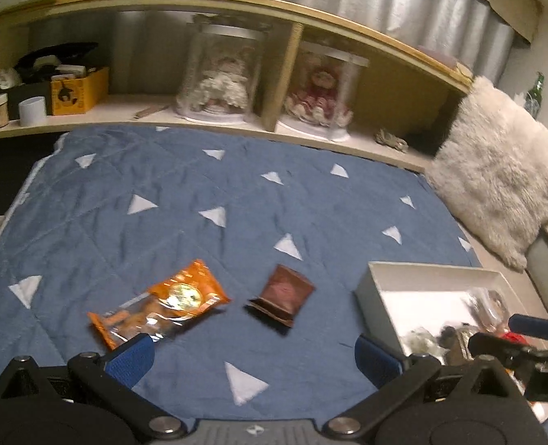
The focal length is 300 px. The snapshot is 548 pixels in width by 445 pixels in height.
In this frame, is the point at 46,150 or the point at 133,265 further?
the point at 46,150

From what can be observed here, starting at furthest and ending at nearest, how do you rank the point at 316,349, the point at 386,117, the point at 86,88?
the point at 386,117
the point at 86,88
the point at 316,349

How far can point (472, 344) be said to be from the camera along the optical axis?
0.546 ft

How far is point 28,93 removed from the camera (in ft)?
1.58

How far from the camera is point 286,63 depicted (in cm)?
54.7

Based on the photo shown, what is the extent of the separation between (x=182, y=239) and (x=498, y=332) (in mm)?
494

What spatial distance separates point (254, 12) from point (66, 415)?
61.8 centimetres

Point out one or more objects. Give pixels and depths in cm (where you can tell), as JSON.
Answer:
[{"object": "yellow box", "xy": [78, 90], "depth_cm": 53.0}, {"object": "fluffy cushion", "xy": [500, 183], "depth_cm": 55.2}, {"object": "white box", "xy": [373, 289], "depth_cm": 33.8}, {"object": "wooden shelf", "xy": [173, 5]}, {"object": "brown packet", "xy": [281, 300], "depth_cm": 31.8}, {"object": "orange snack packet", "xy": [158, 308], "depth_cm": 25.0}]

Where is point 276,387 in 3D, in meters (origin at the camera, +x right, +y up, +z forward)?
(0.004, -0.151, 0.250)

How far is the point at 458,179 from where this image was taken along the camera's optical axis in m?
0.62

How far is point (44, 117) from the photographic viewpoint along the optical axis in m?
0.52

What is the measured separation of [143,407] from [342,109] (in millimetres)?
700

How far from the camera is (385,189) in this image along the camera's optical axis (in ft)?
1.97

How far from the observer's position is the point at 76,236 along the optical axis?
0.986 ft

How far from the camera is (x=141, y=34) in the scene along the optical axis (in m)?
0.67

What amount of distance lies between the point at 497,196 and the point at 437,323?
400 millimetres

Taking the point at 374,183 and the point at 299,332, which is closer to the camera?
the point at 299,332

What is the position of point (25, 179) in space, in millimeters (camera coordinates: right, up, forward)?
(-610, 134, 563)
